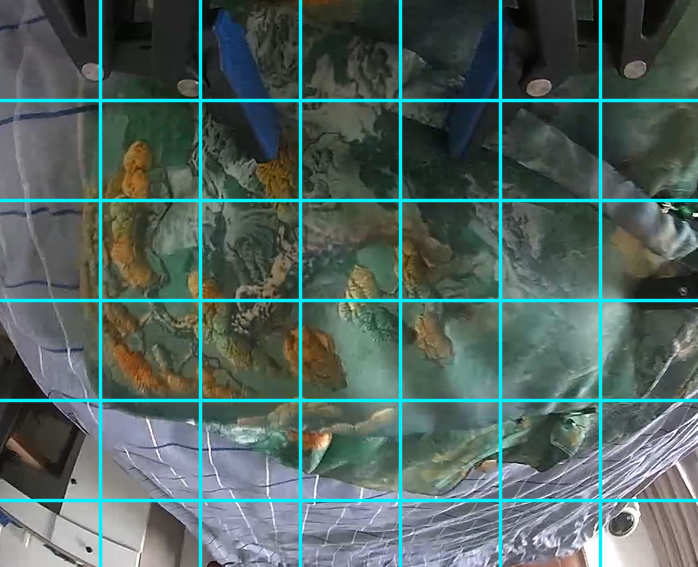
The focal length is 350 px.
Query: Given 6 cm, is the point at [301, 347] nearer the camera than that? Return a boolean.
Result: false
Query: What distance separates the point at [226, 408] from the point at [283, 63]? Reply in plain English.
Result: Just about 14.0 cm.
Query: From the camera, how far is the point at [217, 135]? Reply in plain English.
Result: 10.0 cm.
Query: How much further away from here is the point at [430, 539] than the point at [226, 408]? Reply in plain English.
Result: Something like 52.1 cm.
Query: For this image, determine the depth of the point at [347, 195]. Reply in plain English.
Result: Its depth is about 11.2 cm.
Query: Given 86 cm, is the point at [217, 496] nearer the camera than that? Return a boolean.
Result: true
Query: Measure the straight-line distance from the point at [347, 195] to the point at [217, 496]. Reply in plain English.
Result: Just about 43.9 cm.
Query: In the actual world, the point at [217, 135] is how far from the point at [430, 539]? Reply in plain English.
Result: ~91.2 cm
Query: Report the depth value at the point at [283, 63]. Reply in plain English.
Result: 9.0 cm or so.
